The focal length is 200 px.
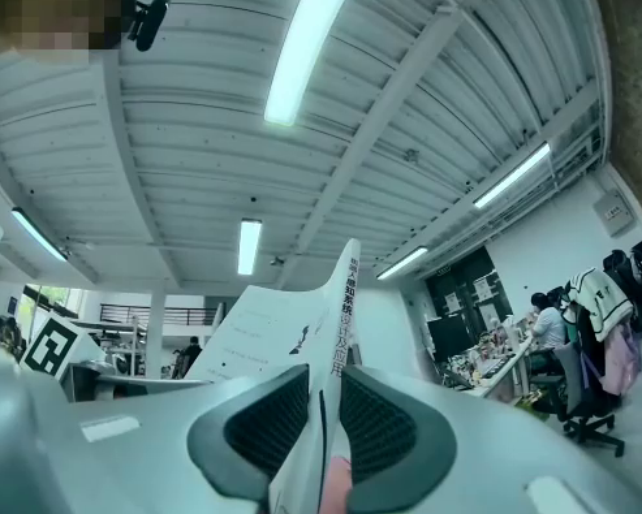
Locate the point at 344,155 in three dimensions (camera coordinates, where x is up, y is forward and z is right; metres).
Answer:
(0.956, 1.752, 0.215)

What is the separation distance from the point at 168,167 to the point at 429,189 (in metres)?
2.902

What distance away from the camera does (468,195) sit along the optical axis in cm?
237.1

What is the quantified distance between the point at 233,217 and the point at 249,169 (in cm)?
73.2

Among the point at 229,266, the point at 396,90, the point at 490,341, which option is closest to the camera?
the point at 396,90

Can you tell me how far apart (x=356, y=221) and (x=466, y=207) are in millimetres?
1632

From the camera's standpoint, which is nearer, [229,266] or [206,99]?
[206,99]

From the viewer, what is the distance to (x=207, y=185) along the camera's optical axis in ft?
5.950

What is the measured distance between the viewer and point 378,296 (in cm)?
392.9

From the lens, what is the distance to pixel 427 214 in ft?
9.020

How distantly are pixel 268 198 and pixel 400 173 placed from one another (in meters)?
1.488

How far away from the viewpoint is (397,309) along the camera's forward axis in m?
3.920

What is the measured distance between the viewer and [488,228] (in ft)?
9.707

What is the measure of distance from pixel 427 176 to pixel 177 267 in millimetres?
3997

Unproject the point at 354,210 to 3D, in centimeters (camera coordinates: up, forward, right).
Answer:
(60.9, 250.7, 43.4)

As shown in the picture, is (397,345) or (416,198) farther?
(397,345)

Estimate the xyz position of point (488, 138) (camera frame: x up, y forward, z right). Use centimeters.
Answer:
(134.9, 161.8, 184.2)

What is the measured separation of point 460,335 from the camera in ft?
5.056

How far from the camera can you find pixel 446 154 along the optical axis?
182.9 centimetres

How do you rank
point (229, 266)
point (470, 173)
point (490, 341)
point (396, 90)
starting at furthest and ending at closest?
point (229, 266), point (470, 173), point (490, 341), point (396, 90)

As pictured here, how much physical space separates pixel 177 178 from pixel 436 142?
8.544 feet

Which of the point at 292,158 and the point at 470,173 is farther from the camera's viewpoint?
the point at 470,173

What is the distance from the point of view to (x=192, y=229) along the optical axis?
2.311 metres
